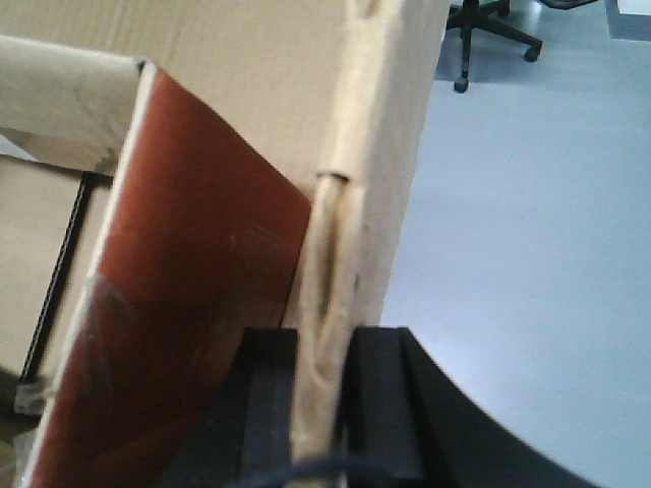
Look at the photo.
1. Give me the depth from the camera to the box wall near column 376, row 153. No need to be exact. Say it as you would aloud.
Eleven centimetres.
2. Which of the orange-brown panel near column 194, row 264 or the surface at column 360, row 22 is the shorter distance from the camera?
The surface at column 360, row 22.
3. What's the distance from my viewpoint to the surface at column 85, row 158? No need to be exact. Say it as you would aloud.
Twenty-four centimetres.
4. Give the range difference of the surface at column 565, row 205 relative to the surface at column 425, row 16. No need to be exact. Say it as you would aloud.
One hundred seven centimetres.
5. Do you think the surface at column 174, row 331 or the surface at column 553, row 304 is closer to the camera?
The surface at column 174, row 331.
